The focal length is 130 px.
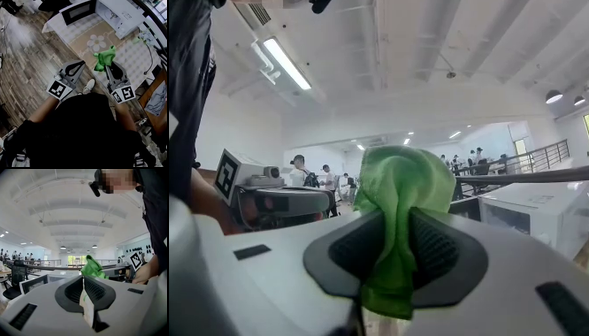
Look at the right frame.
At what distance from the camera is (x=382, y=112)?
305.5 cm

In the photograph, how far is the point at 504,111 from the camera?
8.931 ft

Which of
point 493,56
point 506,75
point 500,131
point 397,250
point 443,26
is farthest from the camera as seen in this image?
point 500,131

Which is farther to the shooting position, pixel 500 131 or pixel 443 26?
pixel 500 131

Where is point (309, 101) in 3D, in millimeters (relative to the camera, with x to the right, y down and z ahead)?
(-1860, -1648, 3027)

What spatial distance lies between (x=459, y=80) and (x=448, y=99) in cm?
71.5

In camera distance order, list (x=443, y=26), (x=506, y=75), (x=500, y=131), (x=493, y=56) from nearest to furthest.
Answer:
(x=443, y=26)
(x=493, y=56)
(x=506, y=75)
(x=500, y=131)

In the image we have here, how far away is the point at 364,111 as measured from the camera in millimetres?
3087

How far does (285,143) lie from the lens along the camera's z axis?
3.339 meters

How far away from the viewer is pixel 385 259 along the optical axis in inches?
4.43

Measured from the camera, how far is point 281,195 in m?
0.144

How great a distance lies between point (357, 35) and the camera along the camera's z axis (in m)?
1.524

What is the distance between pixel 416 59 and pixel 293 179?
13.607ft

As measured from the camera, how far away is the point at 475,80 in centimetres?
269.1

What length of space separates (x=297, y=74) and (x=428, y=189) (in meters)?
2.467

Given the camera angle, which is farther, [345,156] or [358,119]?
[345,156]

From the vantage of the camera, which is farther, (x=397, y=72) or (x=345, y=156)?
(x=345, y=156)

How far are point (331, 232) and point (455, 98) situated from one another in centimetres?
393.5

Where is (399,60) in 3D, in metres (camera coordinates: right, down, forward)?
(0.368, -2.173, 2.153)

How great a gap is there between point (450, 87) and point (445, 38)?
1575 millimetres

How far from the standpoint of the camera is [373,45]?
1725 mm

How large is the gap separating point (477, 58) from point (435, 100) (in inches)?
61.48

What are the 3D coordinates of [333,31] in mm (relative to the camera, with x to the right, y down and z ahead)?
(-798, -2074, 1408)
